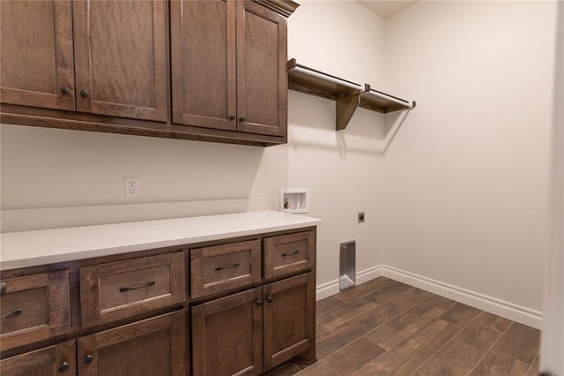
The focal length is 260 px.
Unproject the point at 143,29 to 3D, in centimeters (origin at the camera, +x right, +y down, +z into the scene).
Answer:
(-66, -75, 123)

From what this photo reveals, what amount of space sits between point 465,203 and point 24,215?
3.08 metres

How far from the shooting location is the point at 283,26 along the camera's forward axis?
1708 millimetres

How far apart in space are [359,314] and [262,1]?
2395mm

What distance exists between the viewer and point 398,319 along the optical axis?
82.3 inches

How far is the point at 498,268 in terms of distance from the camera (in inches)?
85.0

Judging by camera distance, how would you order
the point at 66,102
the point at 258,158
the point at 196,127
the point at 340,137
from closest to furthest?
the point at 66,102 < the point at 196,127 < the point at 258,158 < the point at 340,137

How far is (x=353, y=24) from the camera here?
8.50ft

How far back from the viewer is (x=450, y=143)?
2412 millimetres

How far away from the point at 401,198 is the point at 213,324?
2326 millimetres

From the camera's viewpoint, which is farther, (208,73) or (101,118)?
(208,73)

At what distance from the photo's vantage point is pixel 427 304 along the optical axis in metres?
2.34

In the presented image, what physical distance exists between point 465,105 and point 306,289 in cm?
214

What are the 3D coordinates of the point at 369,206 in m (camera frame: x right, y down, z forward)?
(0.96, 0.20, 2.85)

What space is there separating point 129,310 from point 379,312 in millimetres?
1934

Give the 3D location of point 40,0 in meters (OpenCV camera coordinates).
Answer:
(-0.95, -0.74, 1.02)

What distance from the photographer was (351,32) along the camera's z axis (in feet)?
8.44

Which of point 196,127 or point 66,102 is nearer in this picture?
point 66,102

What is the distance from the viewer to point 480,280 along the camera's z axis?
226cm

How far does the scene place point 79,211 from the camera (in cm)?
137

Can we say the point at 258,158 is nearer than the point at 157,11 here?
No

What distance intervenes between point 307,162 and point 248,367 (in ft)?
5.09

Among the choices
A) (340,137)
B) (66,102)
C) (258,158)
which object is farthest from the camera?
(340,137)
